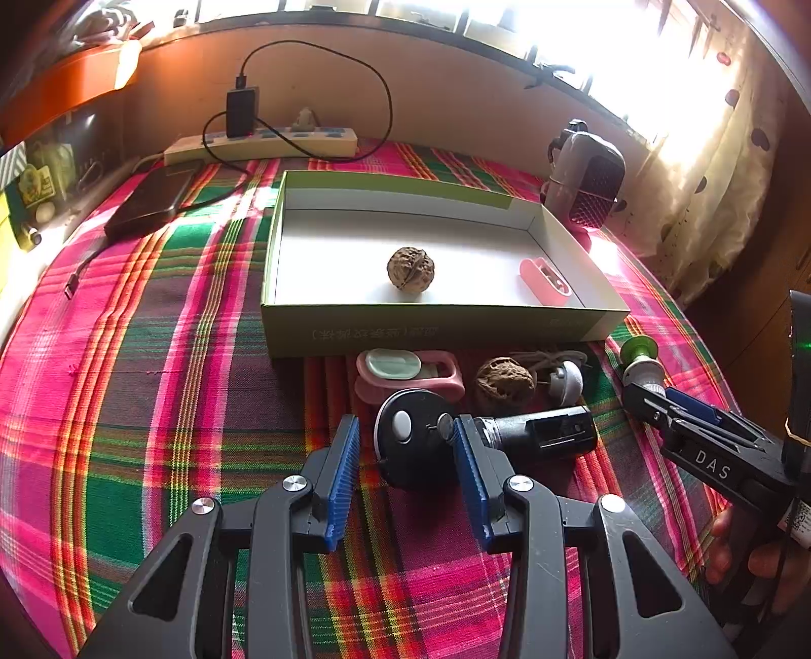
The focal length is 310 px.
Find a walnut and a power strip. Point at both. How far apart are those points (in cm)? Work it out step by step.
Walnut: at (409, 268), depth ≈ 17.1 cm
Power strip: at (330, 143), depth ≈ 31.4 cm
Offset in the image plane ≈ 22.2 cm
Depth offset = 31.4 − 17.1 = 14.3 cm
Straight-line distance = √(offset in the image plane² + depth offset²) = √(22.2² + 14.3²) = 26.4 cm
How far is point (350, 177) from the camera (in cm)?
21.1
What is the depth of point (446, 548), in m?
0.104
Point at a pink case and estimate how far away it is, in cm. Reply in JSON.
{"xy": [539, 275], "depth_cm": 21.5}
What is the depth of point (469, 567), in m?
0.100
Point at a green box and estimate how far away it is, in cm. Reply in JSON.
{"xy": [305, 305], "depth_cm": 11.5}
